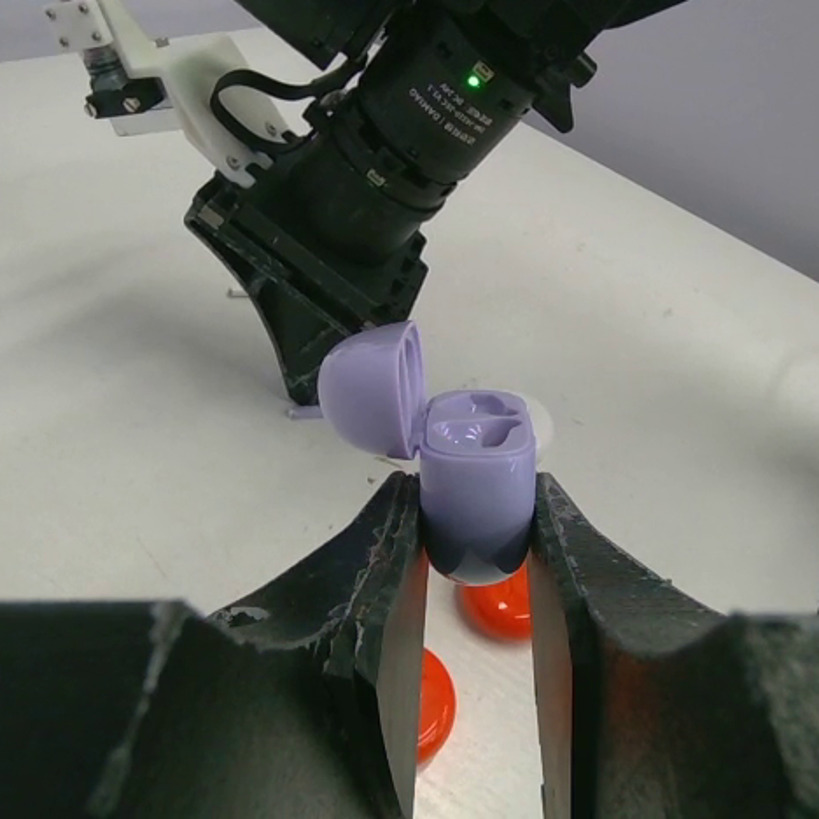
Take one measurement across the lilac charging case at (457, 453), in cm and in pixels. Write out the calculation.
Actual size ≈ 4.8 cm
Opposite edges: (366, 330), (526, 547)
Size in pixels = sqrt((526 - 366)^2 + (547 - 330)^2) = 270 px
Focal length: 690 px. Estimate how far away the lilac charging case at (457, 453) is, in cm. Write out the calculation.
Depth = focal length * actual size / size in pixels = 690 * 4.8 / 270 = 12.3 cm
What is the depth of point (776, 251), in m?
0.719
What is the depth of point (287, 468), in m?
0.344
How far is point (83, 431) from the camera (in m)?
0.325
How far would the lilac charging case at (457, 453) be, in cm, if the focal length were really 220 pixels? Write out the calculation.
Depth = focal length * actual size / size in pixels = 220 * 4.8 / 270 = 3.9 cm
